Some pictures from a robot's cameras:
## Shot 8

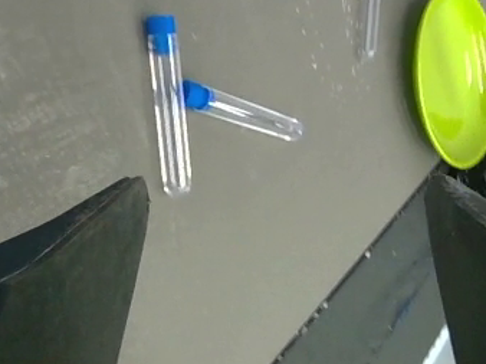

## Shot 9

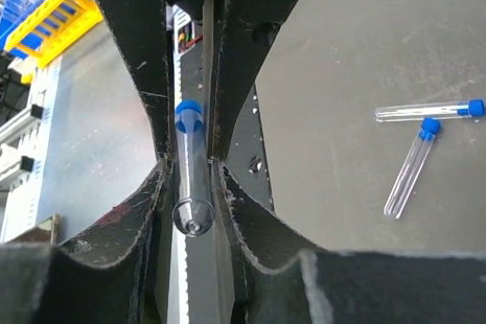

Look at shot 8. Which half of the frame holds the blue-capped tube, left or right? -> left
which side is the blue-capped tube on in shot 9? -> right
